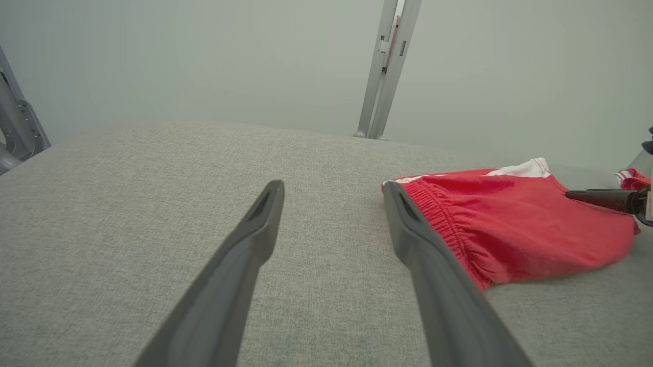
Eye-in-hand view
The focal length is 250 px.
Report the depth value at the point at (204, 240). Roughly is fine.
Looks like 21cm.
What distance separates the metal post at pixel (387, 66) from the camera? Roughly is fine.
Roughly 65cm.
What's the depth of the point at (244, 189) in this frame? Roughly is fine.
About 27cm from the camera.
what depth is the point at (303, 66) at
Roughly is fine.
Estimated at 65cm.
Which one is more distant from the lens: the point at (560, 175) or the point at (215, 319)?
Probably the point at (560, 175).
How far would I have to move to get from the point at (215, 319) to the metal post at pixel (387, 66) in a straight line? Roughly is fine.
Close to 70cm.
